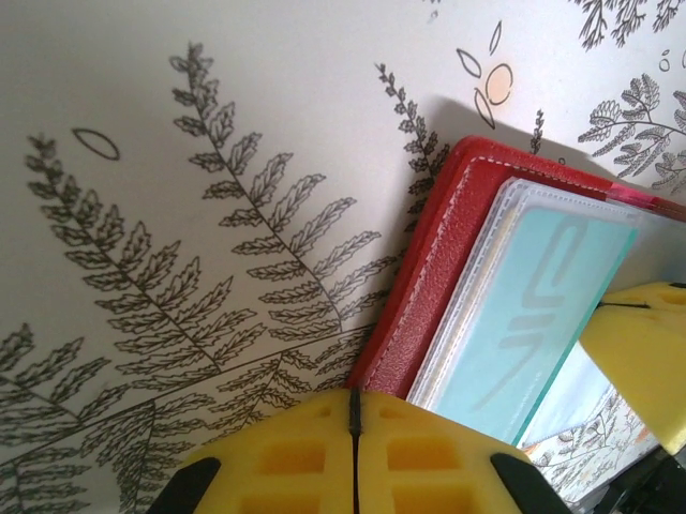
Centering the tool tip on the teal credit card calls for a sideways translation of 4.9 centimeters right.
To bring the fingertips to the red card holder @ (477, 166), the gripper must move 2.2 centimeters right, 5.4 centimeters up and 0.5 centimeters forward.
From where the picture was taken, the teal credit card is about 9.8 centimeters away.
